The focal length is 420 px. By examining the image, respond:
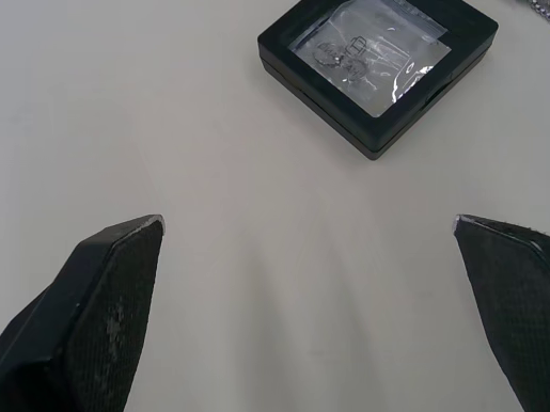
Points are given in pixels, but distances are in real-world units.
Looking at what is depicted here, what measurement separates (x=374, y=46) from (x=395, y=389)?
0.135 m

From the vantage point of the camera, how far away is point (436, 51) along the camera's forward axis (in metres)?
0.166

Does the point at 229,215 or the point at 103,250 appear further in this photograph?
the point at 229,215

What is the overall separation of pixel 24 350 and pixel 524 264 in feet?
0.262

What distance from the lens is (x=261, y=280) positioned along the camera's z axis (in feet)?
0.524

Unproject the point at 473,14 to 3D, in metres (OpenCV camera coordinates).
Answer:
(0.077, -0.075, 0.160)

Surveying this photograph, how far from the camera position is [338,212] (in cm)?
16.3

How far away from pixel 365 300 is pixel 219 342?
0.055m

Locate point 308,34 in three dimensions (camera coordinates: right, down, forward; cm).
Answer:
(1.4, -7.4, 17.9)

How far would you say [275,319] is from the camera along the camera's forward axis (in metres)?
0.155

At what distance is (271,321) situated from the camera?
0.155 meters

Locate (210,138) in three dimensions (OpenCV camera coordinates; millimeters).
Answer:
(-28, -29, 181)

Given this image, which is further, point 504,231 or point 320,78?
point 320,78

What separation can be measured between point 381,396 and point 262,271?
5.9cm

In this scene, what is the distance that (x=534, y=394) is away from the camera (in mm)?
72

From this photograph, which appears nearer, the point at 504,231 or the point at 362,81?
the point at 504,231

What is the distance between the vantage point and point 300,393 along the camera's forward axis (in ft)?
0.480

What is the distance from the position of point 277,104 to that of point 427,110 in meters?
0.063

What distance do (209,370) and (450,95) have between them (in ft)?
0.467

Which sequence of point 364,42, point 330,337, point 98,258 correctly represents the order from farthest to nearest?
point 364,42, point 330,337, point 98,258

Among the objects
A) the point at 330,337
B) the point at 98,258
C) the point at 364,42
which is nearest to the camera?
the point at 98,258

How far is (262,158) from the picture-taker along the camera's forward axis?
0.175m

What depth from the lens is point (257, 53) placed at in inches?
7.54
